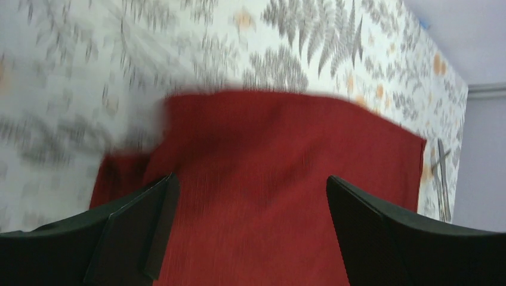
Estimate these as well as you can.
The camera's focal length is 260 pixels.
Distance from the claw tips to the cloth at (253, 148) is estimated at 2.0 in.
